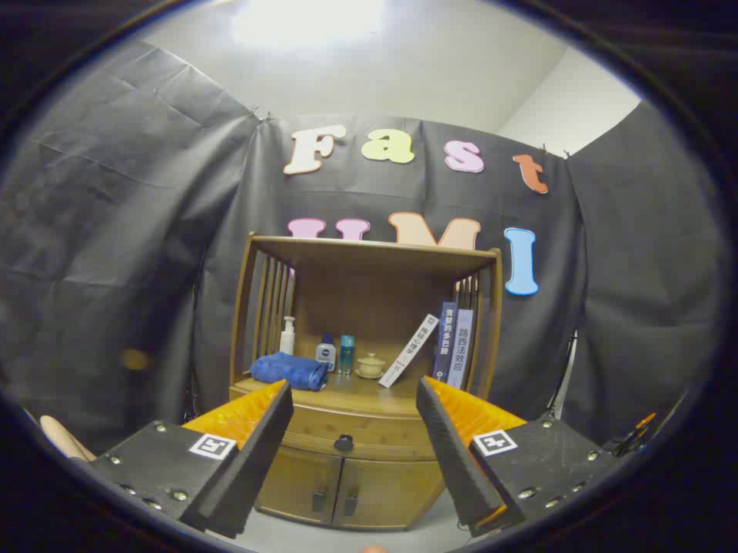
i need the depth for the small round dark knob at <344, 443>
Approximately 14.7in

Estimate the distance that separates the spot at pixel <370, 149> and the small round dark knob at <344, 443>.
Approximately 51.2in

dist the spot at pixel <391, 173> to the smooth wooden cabinet at <363, 384>?
Approximately 38.0in

In terms of distance from the camera, does the spot at pixel <384, 432> exceed the smooth wooden cabinet at <363, 384>? (Y/N)
N

What's the camera depth reading for the spot at pixel <415, 116>?
Approximately 53.6in

which is deeper the spot at pixel <337, 309> or the spot at pixel <391, 173>
The spot at pixel <391, 173>

How far are the spot at pixel <415, 116> and the spot at pixel <384, 432> from each other?
Approximately 74.6in

What is the Euclidean distance between the spot at pixel <337, 309> and the spot at pixel <346, 176>?
Approximately 26.4in

